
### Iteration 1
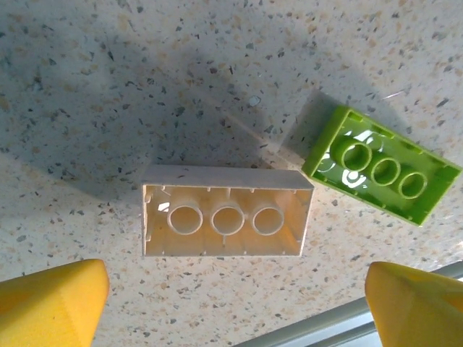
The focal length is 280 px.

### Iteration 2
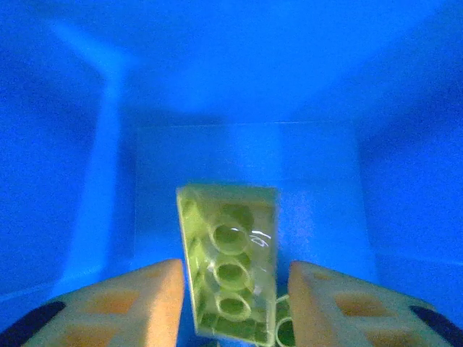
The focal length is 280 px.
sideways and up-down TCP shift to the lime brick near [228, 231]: left: 0.002 m and up: 0.013 m
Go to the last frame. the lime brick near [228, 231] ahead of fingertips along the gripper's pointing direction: 0.007 m
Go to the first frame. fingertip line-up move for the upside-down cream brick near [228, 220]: left: 0.003 m and up: 0.004 m
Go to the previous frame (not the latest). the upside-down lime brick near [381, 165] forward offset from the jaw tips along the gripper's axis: 0.044 m
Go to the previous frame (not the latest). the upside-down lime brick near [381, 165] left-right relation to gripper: right
